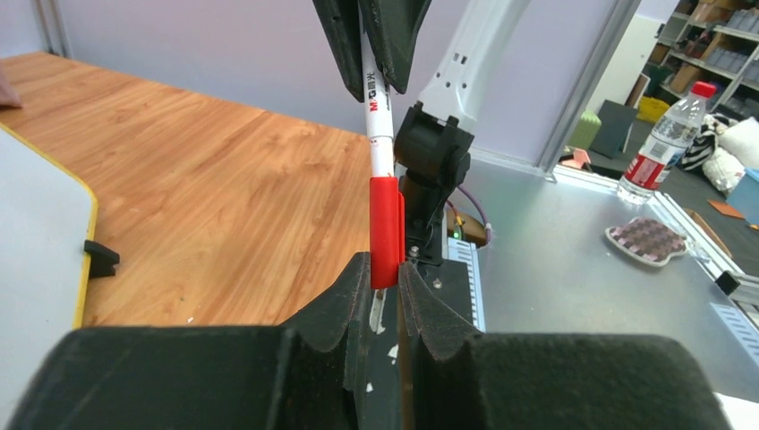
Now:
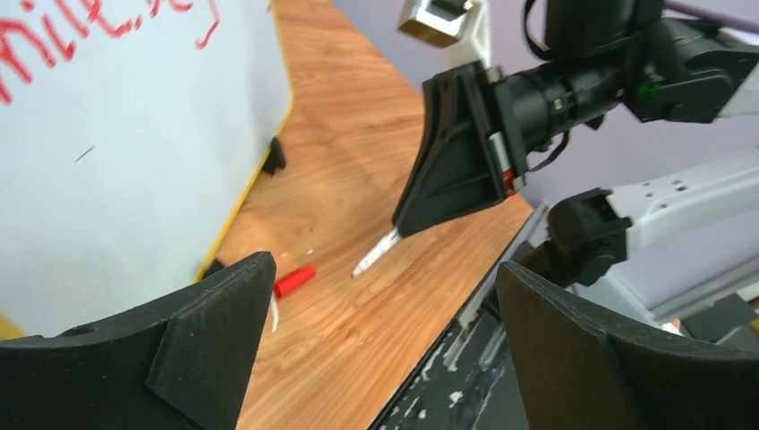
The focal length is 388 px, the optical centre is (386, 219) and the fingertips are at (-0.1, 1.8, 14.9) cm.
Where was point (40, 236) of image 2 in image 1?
out of view
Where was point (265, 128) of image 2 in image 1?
[73, 238]
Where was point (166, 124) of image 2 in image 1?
out of view
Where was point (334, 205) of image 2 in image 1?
[196, 261]
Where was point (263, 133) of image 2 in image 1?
[73, 243]
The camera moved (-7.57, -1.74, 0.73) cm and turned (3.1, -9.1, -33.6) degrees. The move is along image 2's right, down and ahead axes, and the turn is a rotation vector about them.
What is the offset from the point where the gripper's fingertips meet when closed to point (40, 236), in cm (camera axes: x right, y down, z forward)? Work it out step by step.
In image 1: out of view, so can't triangulate
Estimated depth ≈ 14.4 cm
Right of the camera ≈ -13.0 cm
Down from the camera ≈ 0.7 cm
Offset = (right, down, depth) − fingertips = (-13.0, 0.7, 14.4) − (-0.1, 1.8, 14.9) = (-12.9, -1.1, -0.5) cm
Between the fingers? no
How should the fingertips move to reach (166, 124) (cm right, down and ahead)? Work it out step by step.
In image 1: out of view, so can't triangulate
Estimated depth ≈ 21.7 cm
Right of the camera = (x − centre x) × depth / focal length = (166 − 386) × 21.7 / 388 = -12.3 cm
Down from the camera = (y − centre y) × depth / focal length = (124 − 219) × 21.7 / 388 = -5.3 cm
Offset = (right, down, depth) − fingertips = (-12.3, -5.3, 21.7) − (-0.1, 1.8, 14.9) = (-12.2, -7.1, 6.8) cm
Between the fingers? no
